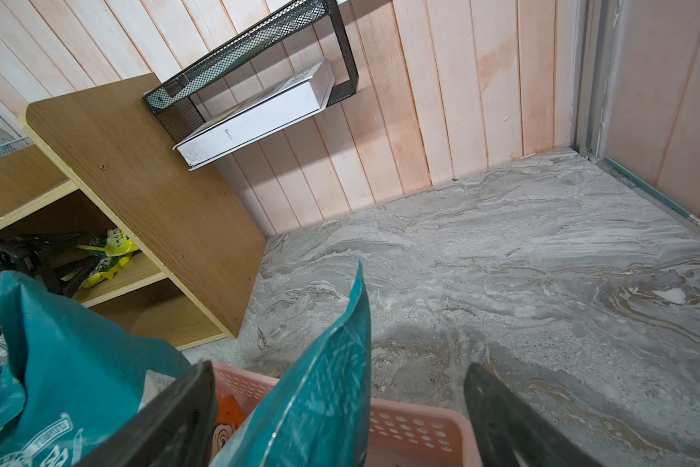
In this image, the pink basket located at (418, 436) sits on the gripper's right.
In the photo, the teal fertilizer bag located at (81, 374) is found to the left of the gripper.
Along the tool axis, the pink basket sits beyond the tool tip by seventy-five millimetres.
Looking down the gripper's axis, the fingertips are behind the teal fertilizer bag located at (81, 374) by fifty-three millimetres.
